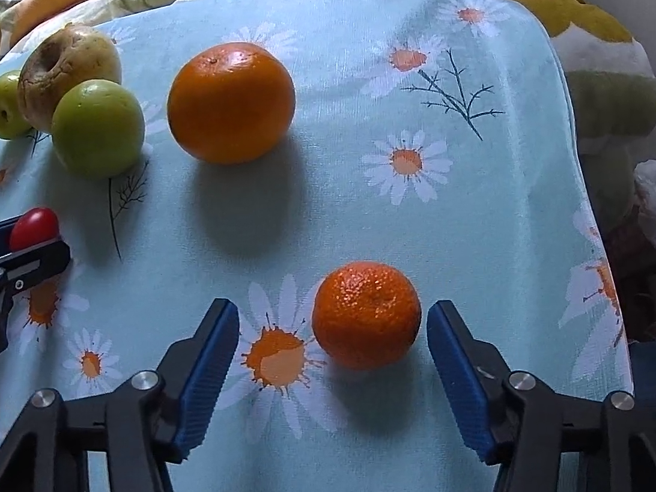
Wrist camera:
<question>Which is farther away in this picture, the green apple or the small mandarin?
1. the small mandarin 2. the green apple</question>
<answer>2</answer>
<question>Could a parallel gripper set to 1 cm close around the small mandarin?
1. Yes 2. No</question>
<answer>2</answer>
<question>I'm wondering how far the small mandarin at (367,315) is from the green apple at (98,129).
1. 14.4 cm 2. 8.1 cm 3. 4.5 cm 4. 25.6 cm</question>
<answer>1</answer>
